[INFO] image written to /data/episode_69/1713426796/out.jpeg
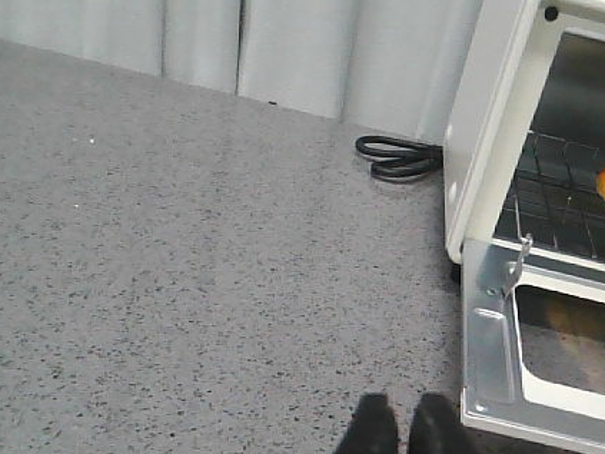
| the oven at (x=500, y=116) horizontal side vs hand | right |
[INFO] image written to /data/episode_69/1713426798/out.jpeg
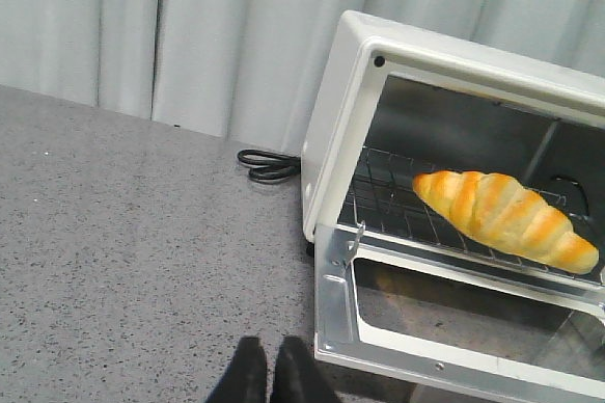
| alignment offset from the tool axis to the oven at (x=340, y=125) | 2.3 inches right, 0.2 inches up |
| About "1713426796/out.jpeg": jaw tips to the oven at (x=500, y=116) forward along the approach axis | 12.4 inches |
